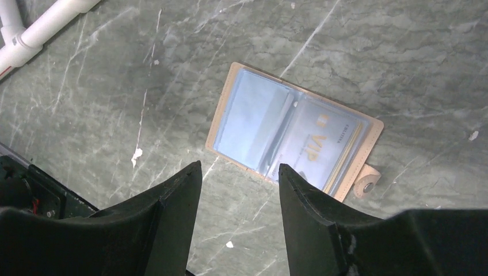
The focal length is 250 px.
Q1. Work out how far left or right the card holder at column 278, row 125 is from the claw.
A1. That's 3.5cm right.

Q2. After going 19cm forward, am I still short of the card holder at column 278, row 125?
A2. No.

